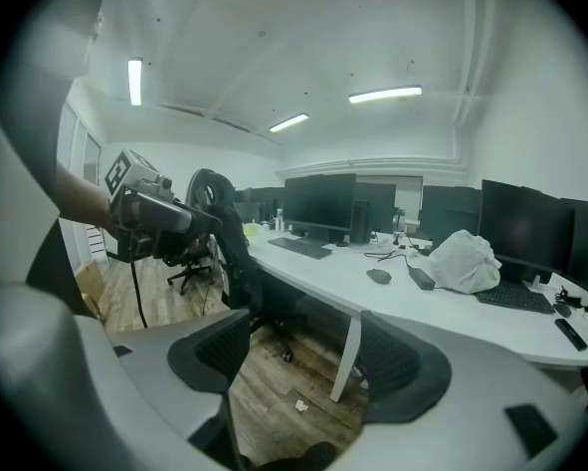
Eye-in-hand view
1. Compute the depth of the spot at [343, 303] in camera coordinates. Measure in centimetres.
40.9 centimetres, roughly.
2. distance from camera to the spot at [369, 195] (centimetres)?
Approximately 101.2 centimetres.
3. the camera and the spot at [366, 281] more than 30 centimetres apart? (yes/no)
Yes
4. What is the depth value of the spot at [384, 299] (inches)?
15.1 inches.
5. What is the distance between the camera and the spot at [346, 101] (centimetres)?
274.5 centimetres or so.
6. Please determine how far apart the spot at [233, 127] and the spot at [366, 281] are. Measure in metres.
Close to 5.440 metres.
